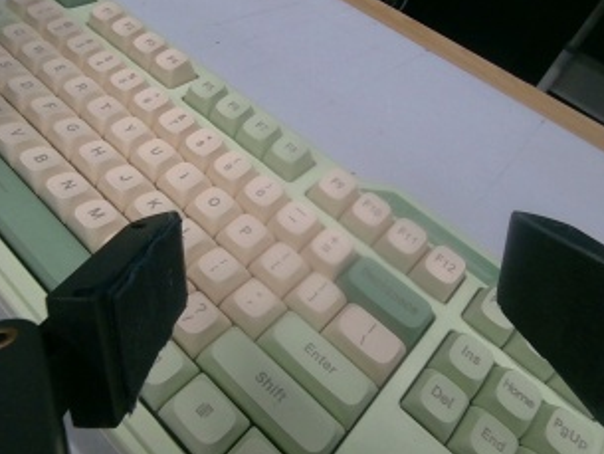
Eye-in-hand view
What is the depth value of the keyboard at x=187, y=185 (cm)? 17.9 cm.
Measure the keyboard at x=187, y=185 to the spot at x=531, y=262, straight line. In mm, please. 135 mm.
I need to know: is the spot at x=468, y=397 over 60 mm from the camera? Yes.
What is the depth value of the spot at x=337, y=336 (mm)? 151 mm.
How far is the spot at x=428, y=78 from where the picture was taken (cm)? 35.7 cm.
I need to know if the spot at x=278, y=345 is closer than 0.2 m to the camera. Yes.
